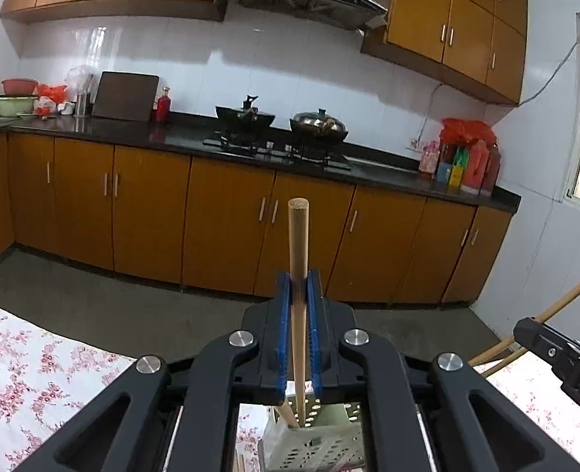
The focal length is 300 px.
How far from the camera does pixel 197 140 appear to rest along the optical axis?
1365mm

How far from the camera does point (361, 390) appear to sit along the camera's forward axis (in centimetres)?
6.8

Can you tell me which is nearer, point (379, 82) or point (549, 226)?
point (549, 226)

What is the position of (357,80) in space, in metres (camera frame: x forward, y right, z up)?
(1.698, 0.429, 0.975)

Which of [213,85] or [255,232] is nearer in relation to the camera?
[255,232]

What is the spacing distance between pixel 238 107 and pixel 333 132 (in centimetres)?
63.4

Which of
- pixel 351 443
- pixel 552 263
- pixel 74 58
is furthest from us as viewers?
pixel 74 58

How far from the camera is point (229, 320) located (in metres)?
1.427

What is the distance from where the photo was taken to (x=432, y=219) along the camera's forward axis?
59.55 inches

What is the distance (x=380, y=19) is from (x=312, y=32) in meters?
0.463

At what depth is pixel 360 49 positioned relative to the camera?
161.3cm

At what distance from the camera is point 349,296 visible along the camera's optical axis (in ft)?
5.415

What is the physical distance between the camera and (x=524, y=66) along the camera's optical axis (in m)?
1.379

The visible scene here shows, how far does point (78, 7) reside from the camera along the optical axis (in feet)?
3.433

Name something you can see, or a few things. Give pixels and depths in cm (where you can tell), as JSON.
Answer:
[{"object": "pale green perforated utensil holder", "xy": [314, 448], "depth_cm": 23.5}, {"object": "wooden chopstick", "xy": [298, 242]}]

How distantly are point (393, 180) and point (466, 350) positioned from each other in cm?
108.8

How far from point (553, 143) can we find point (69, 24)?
10.881 ft

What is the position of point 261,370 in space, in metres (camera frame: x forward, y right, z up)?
(0.072, -0.007, -0.034)
